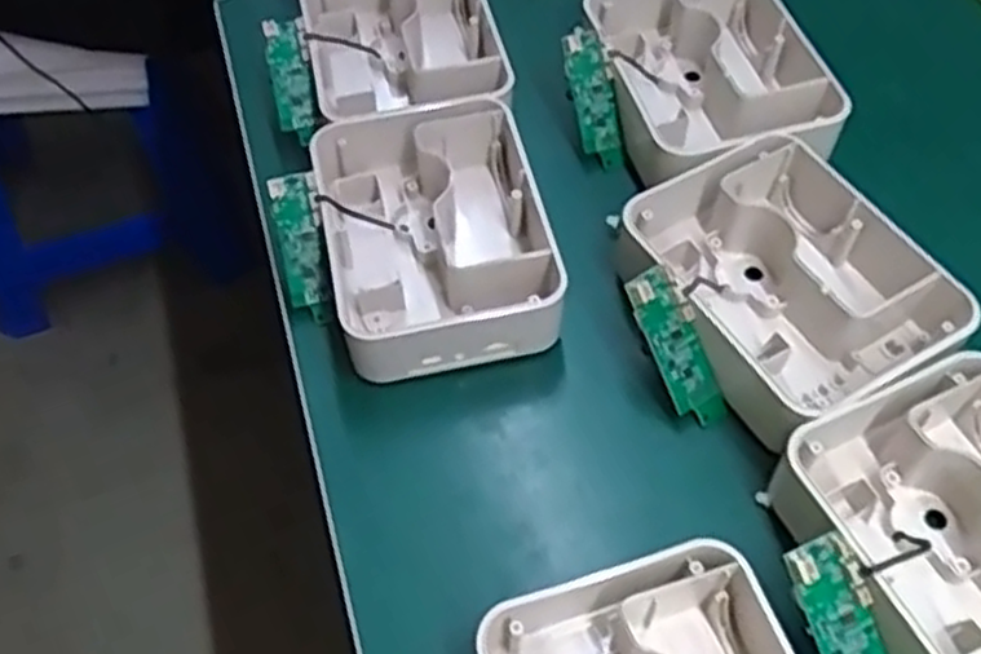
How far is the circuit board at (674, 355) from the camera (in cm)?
40.9
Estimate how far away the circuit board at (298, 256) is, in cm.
45.3
